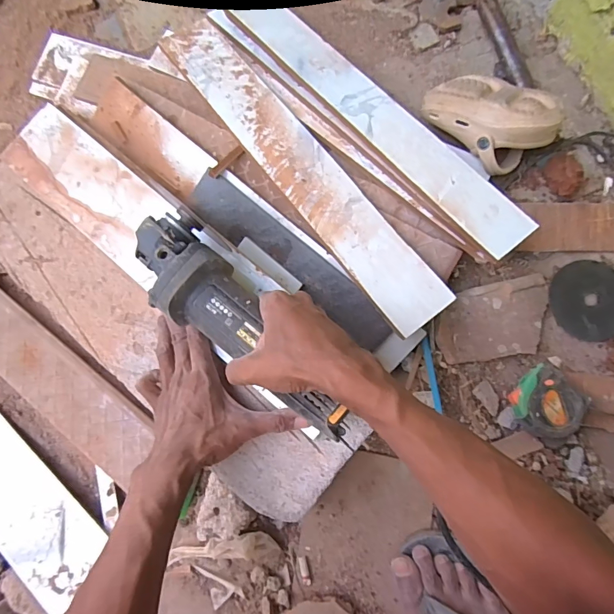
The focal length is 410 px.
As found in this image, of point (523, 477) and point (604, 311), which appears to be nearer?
point (523, 477)

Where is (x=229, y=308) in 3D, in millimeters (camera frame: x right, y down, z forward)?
(-69, 1, 365)

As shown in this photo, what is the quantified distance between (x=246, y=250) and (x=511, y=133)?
32.6cm

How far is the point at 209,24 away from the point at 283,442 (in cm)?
54.2

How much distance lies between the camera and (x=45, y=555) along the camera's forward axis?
1.631 feet

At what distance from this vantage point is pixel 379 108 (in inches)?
19.25

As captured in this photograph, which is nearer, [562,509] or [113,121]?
[562,509]

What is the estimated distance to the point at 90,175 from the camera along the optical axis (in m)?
0.474

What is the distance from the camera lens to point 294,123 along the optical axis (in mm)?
510

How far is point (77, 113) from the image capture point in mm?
591

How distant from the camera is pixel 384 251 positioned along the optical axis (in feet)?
1.529

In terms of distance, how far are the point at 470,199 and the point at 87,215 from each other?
43.0 cm

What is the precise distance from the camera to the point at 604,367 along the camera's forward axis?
1.607 ft

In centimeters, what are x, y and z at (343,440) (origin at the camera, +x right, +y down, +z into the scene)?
(3.7, 13.7, 41.8)

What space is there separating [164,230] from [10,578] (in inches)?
18.73

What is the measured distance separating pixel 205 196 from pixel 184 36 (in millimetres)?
223

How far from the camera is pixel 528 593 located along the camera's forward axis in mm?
256

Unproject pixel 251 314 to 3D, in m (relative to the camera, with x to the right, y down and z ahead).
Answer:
(-0.049, 0.007, 0.366)

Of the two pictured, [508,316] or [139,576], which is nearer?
[139,576]

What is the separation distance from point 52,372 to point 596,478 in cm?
67.7

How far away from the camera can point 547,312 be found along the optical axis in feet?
1.646

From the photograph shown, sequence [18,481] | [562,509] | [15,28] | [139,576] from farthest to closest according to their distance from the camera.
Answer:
[15,28], [18,481], [139,576], [562,509]

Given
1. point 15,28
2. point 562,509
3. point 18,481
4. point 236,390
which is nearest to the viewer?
point 562,509
